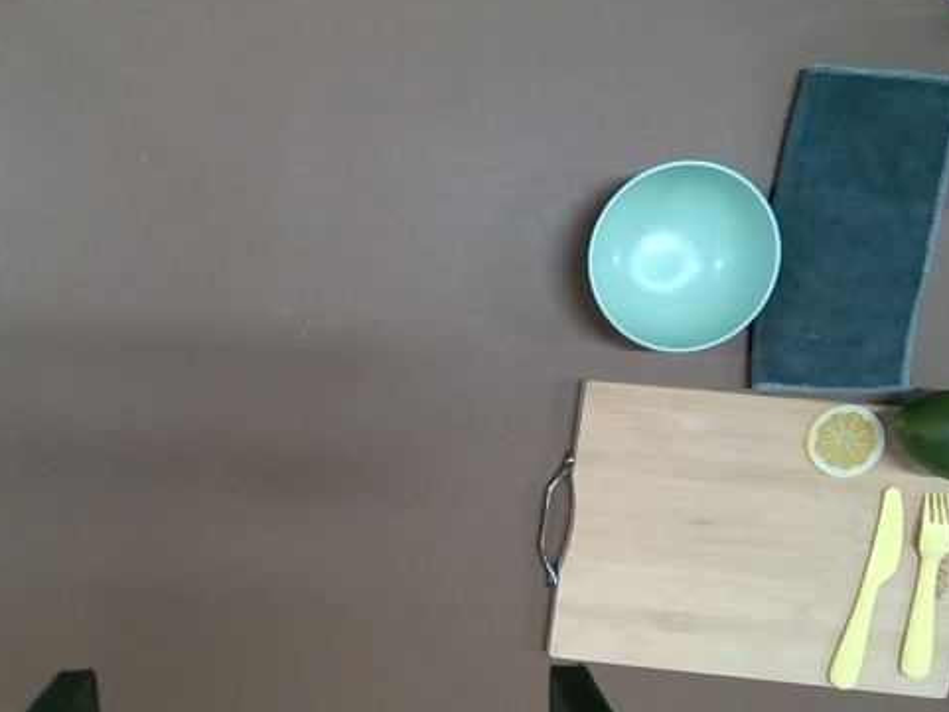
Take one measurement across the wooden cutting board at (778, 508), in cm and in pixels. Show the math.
Real size ≈ 23.5 cm
Opposite edges: (761, 677), (790, 399)
Size in pixels = √((790 − 761)² + (677 − 399)²) = 280 px
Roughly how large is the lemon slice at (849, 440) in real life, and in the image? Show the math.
Real size ≈ 5.9 cm
Opposite edges: (805, 440), (884, 440)
Size in pixels = 884 − 805 = 79 px
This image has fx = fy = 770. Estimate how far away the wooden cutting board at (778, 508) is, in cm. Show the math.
Depth = focal length × real size ÷ size in pixels = 770 × 23.5 ÷ 280 = 64.6 cm
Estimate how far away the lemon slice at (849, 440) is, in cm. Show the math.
Depth = focal length × real size ÷ size in pixels = 770 × 5.9 ÷ 79 = 57.5 cm
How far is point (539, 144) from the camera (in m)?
0.577
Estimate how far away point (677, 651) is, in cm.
63.2
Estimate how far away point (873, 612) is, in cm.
61.3
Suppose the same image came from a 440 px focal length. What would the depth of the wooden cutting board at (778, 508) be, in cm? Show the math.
Depth = focal length × real size ÷ size in pixels = 440 × 23.5 ÷ 280 = 36.9 cm
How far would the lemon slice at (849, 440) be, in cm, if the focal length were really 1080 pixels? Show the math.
Depth = focal length × real size ÷ size in pixels = 1080 × 5.9 ÷ 79 = 80.7 cm
